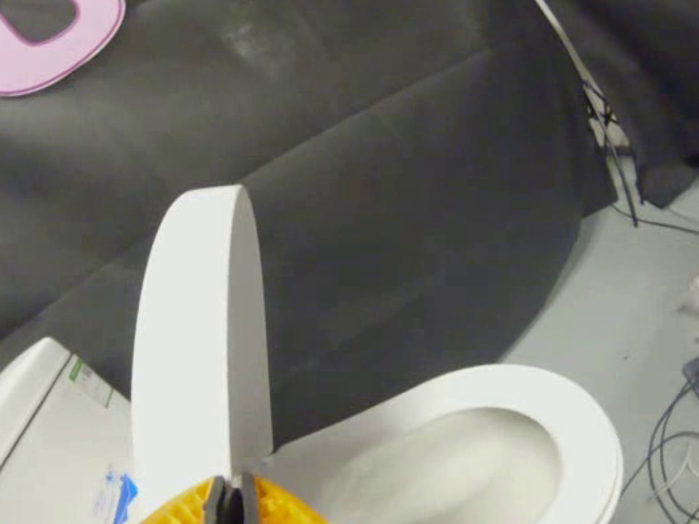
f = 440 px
- sensor-to-cistern near (18, 469) distance: 10 inches
- closest to lens, the spot at (523, 259) or the seat near (579, 443): the seat near (579, 443)
- the spot at (582, 206) depth (from camera): 42 inches
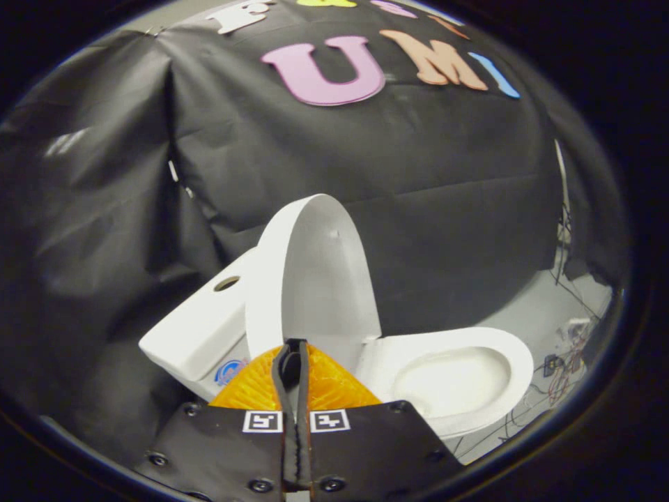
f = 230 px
- sensor-to-spot at (111, 239) distance: 11 inches
- closest to lens, the spot at (160, 261) or the spot at (134, 269): the spot at (134, 269)
- the spot at (433, 322) depth (from camera): 29 inches
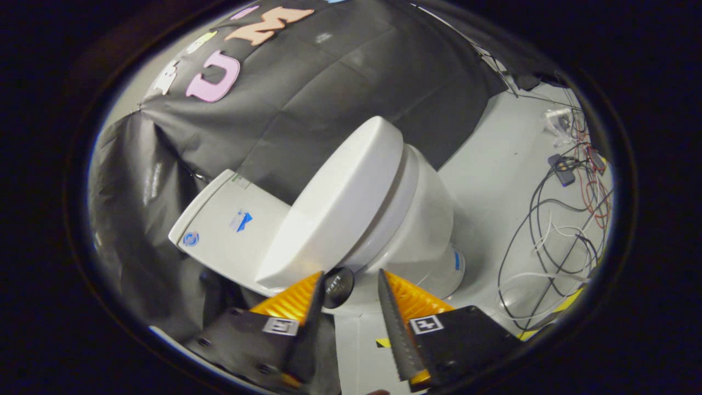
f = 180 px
- sensor-to-white rectangular tank near (225, 230) distance: 15 inches
- closest to lens, the pale grey floor near (493, 181) or the spot at (363, 207): the spot at (363, 207)
- the white ceramic toilet near (422, 230) depth (from camera): 7 inches
